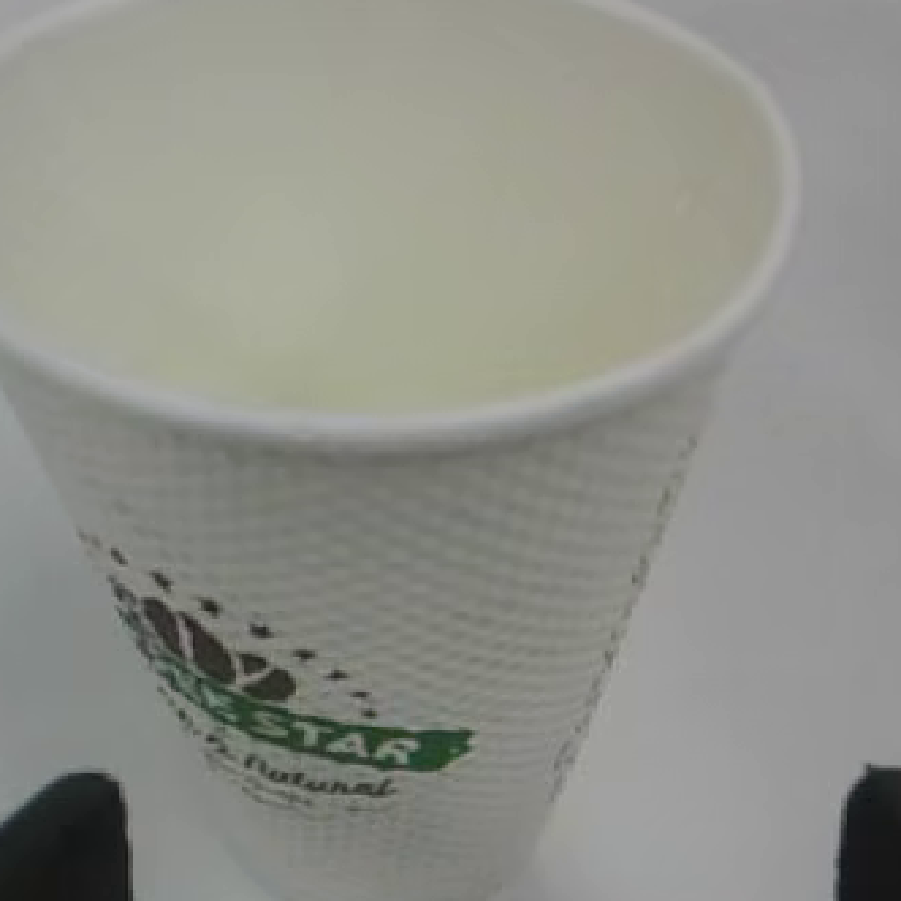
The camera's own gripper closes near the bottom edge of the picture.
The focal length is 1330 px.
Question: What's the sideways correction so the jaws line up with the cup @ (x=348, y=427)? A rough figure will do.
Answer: 1 cm left

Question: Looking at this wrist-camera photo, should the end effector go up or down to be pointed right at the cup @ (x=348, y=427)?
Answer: Up

